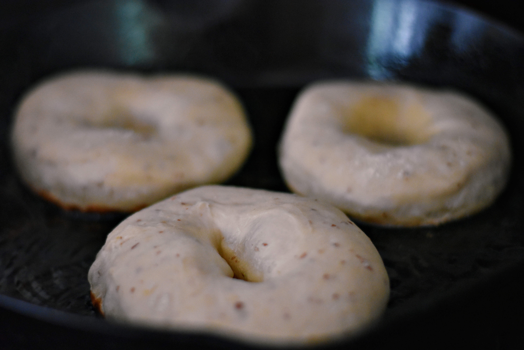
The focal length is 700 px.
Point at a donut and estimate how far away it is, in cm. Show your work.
Position in the image: (241, 267)
Opposite edges: (95, 261), (386, 275)
Apparent size = sqrt((386 - 95)**2 + (275 - 261)**2) = 291 px
Physical size ~ 9.2 cm
Depth = focal length * physical size / apparent size = 700 * 9.2 / 291 = 22.1 cm
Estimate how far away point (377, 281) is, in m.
0.221
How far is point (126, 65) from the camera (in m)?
0.351
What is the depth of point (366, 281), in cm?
21.8
